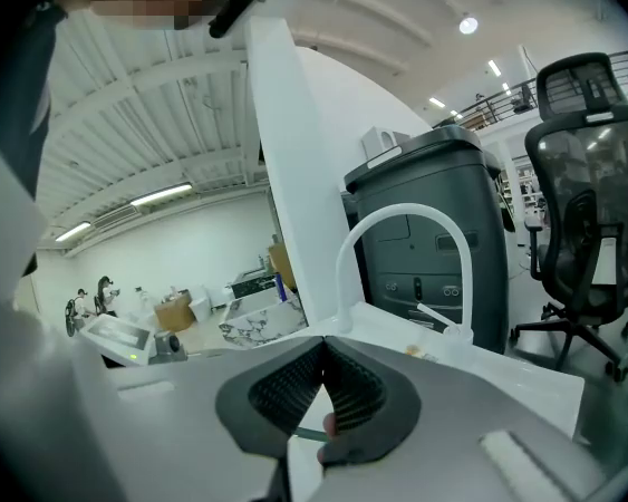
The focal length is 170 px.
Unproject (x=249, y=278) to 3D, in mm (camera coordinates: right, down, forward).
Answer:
(-693, 290, 1737)

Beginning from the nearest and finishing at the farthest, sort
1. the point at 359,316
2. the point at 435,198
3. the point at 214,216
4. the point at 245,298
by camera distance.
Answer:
the point at 435,198
the point at 359,316
the point at 245,298
the point at 214,216

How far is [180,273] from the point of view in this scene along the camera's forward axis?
10.455 ft

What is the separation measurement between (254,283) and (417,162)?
1.617m

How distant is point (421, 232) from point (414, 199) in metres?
0.110

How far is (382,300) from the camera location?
0.678 metres

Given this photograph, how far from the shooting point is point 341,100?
5.390 ft

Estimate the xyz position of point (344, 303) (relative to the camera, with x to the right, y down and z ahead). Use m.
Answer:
(0.046, 0.082, 0.249)

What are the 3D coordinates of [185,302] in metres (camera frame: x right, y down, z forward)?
(-2.760, 1.093, 3.077)

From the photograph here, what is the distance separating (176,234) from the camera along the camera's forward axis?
3.142 meters

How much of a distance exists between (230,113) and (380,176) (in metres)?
2.193

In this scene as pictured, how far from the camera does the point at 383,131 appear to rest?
1.589 metres

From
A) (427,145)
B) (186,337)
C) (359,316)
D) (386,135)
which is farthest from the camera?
(186,337)

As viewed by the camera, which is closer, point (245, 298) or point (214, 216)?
point (245, 298)

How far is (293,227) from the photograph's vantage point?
597mm

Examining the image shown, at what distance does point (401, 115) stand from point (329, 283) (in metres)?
2.902

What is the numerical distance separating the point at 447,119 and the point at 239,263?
6.612 m

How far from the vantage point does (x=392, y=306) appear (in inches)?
24.96

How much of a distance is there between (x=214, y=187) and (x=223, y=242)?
1.229m

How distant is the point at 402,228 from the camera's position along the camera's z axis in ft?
1.729

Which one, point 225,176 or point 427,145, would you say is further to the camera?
point 225,176

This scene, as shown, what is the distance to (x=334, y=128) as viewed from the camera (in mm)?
1610
